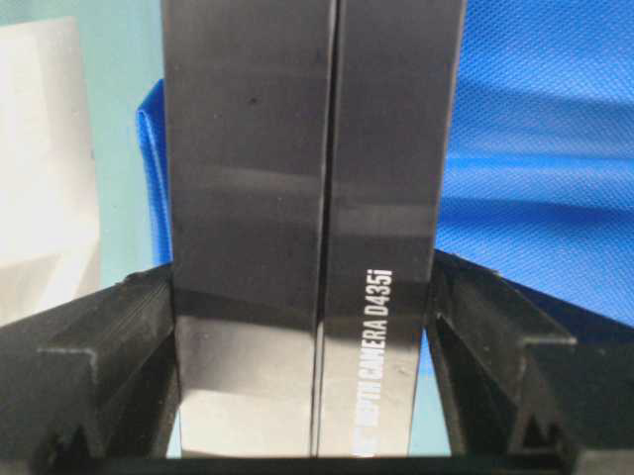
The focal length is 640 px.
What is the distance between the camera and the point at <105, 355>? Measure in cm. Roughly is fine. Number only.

10

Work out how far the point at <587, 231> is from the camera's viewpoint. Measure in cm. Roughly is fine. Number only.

21

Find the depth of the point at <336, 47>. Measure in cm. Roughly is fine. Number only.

11

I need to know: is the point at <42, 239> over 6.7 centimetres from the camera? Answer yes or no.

yes

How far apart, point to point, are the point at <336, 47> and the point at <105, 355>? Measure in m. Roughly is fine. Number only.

0.06

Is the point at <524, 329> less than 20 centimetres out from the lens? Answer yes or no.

yes

